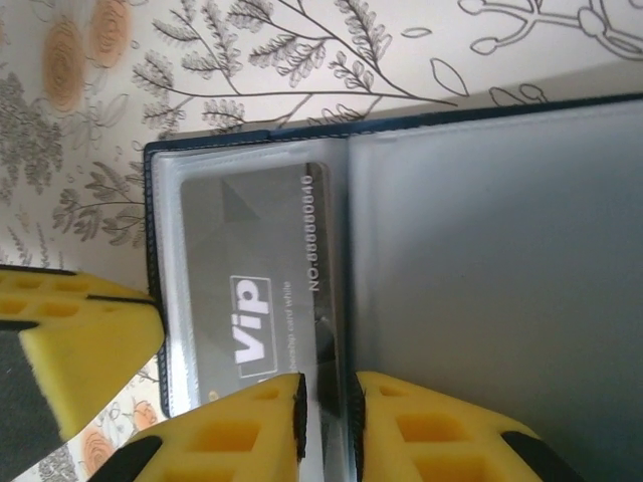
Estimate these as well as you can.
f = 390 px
the spot at pixel [81, 153] distance to camera:
175 mm
farther from lens, the spot at pixel [276, 346] or the spot at pixel [620, 197]:
The spot at pixel [276, 346]
farther target (the spot at pixel [275, 67], the spot at pixel [510, 211]):
The spot at pixel [275, 67]
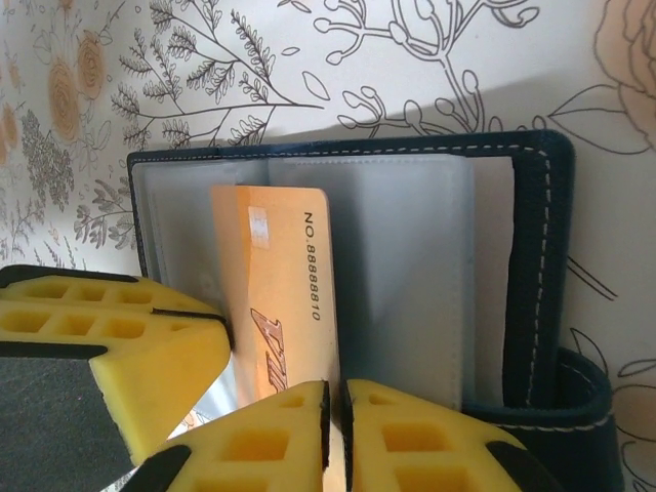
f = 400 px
the spot at pixel [259, 424] distance to camera:
70 mm
farther from lens, the spot at pixel [52, 27] or the spot at pixel [345, 324]:
The spot at pixel [52, 27]
farther target (the spot at pixel [412, 80], the spot at pixel [260, 169]):
The spot at pixel [260, 169]
